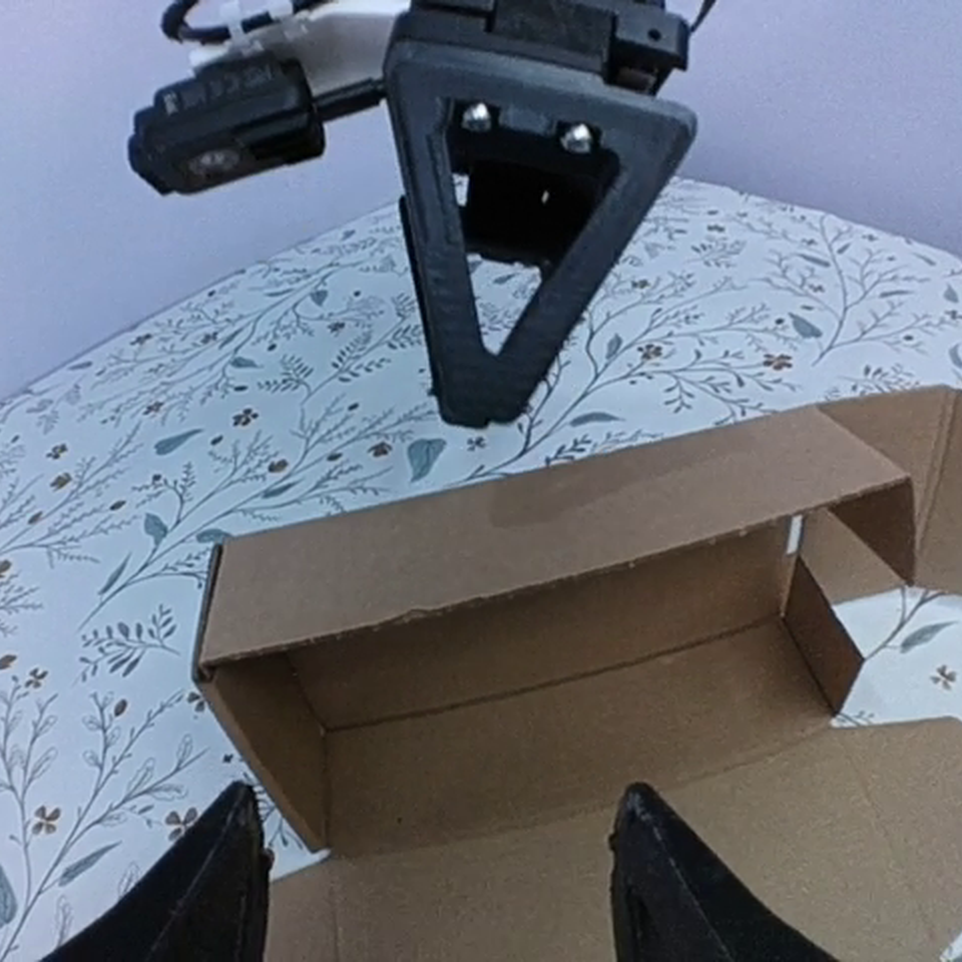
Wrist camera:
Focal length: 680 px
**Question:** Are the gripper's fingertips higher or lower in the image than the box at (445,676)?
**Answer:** lower

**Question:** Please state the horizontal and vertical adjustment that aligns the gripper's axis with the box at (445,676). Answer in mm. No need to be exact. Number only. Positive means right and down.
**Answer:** 2, 70

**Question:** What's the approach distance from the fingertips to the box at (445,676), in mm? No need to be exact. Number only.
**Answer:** 111

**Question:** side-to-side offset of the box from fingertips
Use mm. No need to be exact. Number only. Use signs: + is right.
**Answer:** 2

